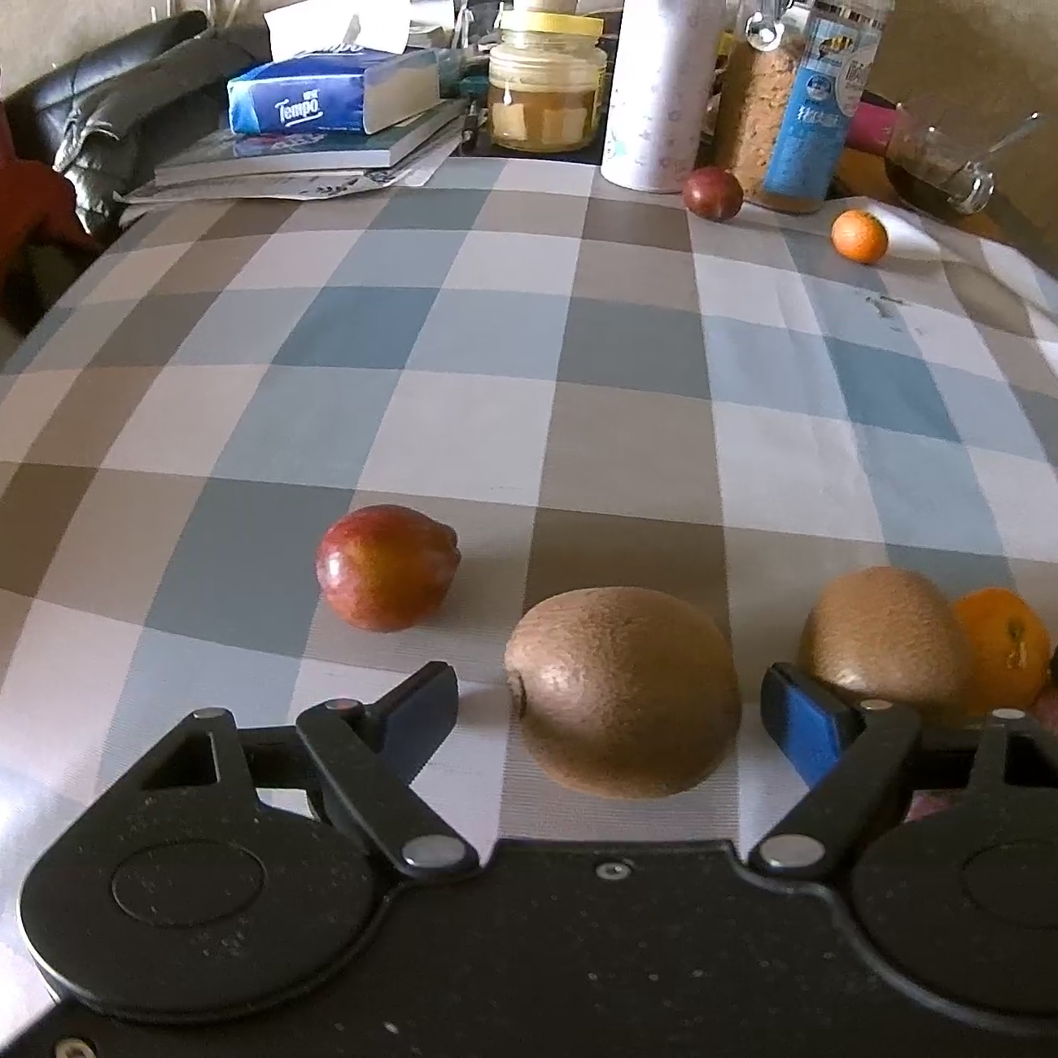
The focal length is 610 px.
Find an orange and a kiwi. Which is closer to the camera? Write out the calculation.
Orange: at (861, 240), depth ≈ 32.6 cm
Kiwi: at (621, 681), depth ≈ 11.8 cm
Depths: 11.8 < 32.6
Answer: kiwi
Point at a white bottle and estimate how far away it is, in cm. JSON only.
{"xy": [666, 38], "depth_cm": 27.2}
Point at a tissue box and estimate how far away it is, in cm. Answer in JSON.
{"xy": [336, 89], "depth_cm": 31.8}
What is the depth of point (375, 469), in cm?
19.9
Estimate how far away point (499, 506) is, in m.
0.20
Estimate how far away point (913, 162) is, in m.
0.35
